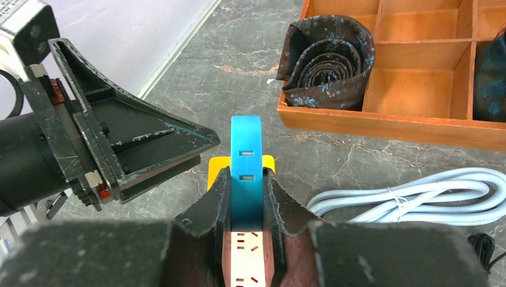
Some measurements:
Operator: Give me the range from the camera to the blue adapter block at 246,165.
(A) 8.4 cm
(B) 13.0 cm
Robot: B
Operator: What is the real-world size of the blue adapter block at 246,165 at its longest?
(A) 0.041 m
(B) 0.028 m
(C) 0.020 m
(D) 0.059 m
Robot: D
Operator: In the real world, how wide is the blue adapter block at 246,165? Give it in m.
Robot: 0.015 m
